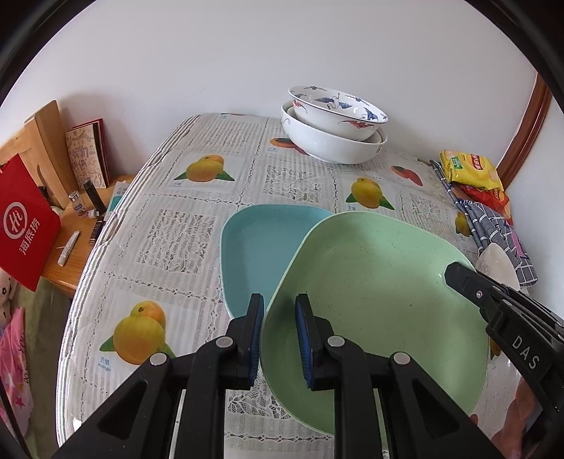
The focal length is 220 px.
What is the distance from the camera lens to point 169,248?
0.697 feet

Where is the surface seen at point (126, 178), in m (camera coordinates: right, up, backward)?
(-0.458, 0.201, -0.512)

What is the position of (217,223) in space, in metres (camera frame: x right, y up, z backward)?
(-0.069, 0.025, -0.239)

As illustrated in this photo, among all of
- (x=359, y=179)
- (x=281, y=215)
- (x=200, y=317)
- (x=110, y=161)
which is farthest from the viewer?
(x=110, y=161)

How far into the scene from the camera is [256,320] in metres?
0.097

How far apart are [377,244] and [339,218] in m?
0.038

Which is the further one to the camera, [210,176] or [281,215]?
[210,176]

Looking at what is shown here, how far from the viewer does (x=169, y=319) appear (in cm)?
17.1

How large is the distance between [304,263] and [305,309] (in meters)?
0.037

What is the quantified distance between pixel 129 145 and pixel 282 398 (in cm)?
66.6

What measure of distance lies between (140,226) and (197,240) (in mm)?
80

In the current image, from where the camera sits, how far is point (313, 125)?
0.297 m

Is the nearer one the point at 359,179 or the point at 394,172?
the point at 359,179

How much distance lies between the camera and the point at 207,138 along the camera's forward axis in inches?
13.66

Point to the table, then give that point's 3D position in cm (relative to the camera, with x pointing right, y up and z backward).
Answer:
(183, 225), at (-10.9, 2.3, -23.1)

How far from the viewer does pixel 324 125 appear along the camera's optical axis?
0.935 ft

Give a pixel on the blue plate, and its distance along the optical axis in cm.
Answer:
(260, 248), 21.7 cm

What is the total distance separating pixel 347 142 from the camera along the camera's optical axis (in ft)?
0.894

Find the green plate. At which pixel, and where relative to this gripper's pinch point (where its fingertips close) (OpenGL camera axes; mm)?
(370, 282), offset (65, 9, -13)

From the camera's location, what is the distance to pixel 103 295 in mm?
167
